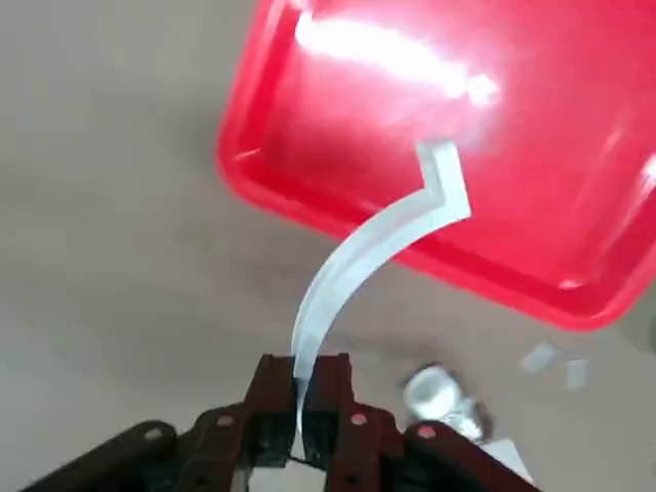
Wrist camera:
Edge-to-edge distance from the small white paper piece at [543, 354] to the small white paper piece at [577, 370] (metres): 0.015 m
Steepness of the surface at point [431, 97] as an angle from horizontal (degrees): 1 degree
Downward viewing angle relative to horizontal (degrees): 70 degrees
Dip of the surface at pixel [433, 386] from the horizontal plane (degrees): 79 degrees
